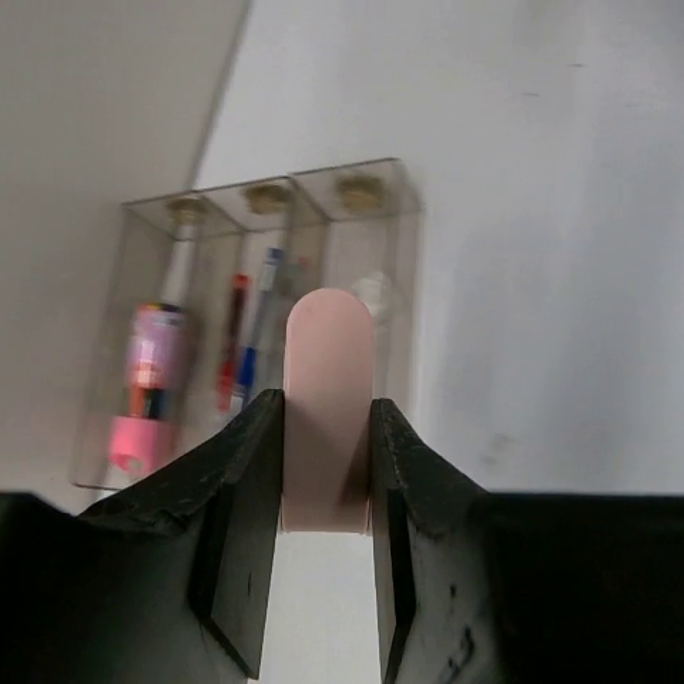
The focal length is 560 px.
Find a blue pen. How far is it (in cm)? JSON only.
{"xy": [261, 307], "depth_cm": 44.4}
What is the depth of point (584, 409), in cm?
33.4
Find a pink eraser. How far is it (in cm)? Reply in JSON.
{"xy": [141, 441], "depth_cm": 41.4}
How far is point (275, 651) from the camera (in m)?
0.366
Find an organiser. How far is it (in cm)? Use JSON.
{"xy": [341, 221], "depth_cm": 44.1}
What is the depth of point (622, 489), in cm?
31.4
